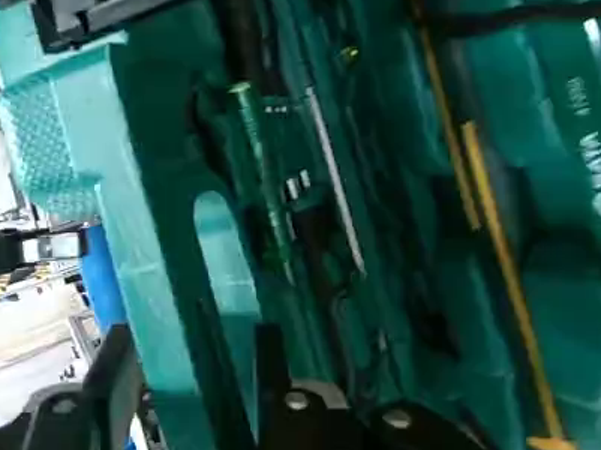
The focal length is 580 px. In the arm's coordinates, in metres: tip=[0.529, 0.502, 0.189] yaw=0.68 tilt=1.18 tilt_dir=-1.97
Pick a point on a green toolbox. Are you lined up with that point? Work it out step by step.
Green toolbox: pixel (417, 156)
Spot straight below the gripper: (597, 190)
Offset right in the picture ≈ -0.087 m
Offset up in the picture ≈ -0.036 m (as if seen from straight overhead; perspective puts the point's pixel above the landing spot)
Picture right, in the arm's axes = (cos(yaw), sin(yaw)) = (cos(0.68), sin(0.68)) = (0.778, 0.629)
Picture up, in the arm's axes = (-sin(yaw), cos(yaw)) = (-0.629, 0.778)
Move = offset right * picture right + offset up * picture up = -0.087 * (0.778, 0.629) + (-0.036) * (-0.629, 0.778) = (-0.045, -0.083) m
New position = tip + move = (0.529, 0.502) + (-0.045, -0.083) = (0.484, 0.419) m
Distance to move = sqrt((-0.045)^2 + (-0.083)^2) = 0.094 m
Lined up (within 0.02 m)? 0.094 >= 0.02, so no
